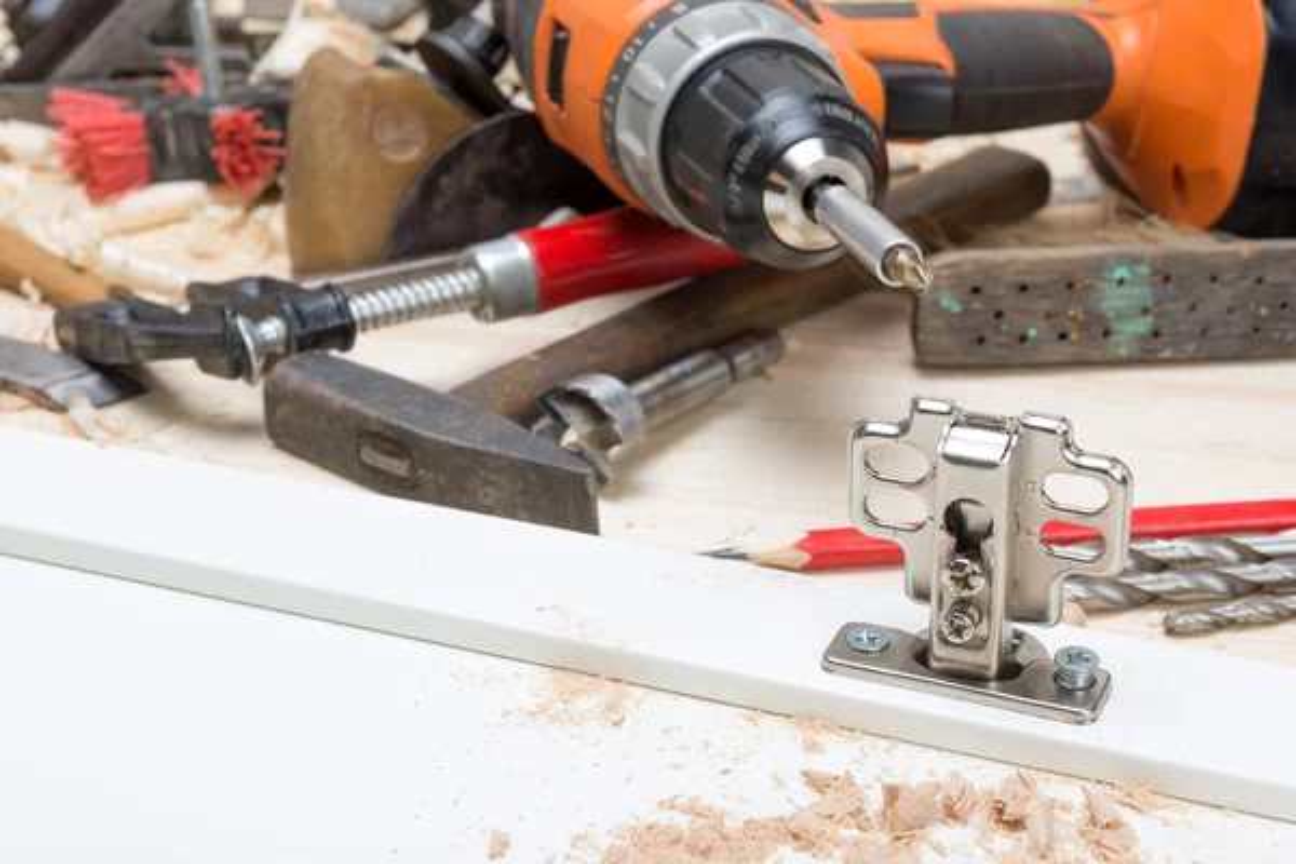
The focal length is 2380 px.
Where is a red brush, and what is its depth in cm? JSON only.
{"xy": [169, 137], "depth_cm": 84.5}
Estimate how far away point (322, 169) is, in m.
0.765
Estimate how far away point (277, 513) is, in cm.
56.9
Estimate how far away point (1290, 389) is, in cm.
69.1
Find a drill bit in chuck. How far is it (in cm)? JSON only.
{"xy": [871, 238], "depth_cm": 57.2}
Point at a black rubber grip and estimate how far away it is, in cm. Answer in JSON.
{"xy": [1024, 70], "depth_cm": 74.0}
